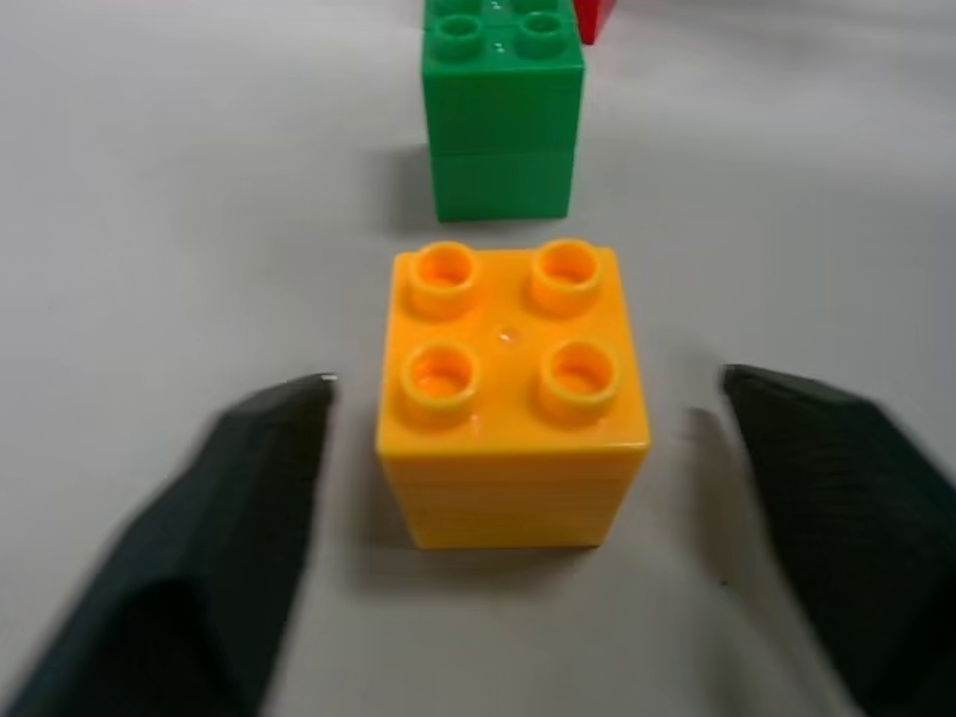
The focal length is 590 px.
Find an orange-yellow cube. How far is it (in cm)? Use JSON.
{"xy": [511, 392], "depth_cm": 7.8}
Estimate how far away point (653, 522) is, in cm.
9.6
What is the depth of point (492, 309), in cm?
8.6
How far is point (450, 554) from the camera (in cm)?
9.4
